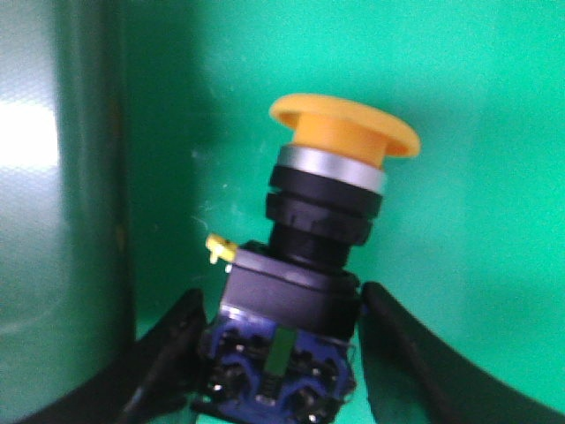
Query: What's the distance to pixel (312, 283) from the camera position in centimetres? Round it. Number only.
Result: 10
Query: distance pixel (404, 197) and the button at (328, 221)
(Unit: centimetres) Round it. Number only.
Result: 6
Query: Camera-to-pixel (546, 325) range in centimetres? Round it. Number only.
Result: 16
